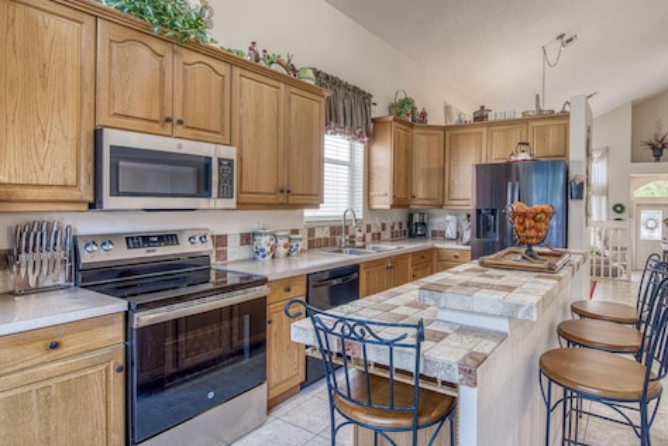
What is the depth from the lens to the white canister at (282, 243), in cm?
313.8
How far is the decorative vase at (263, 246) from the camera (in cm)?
298.6
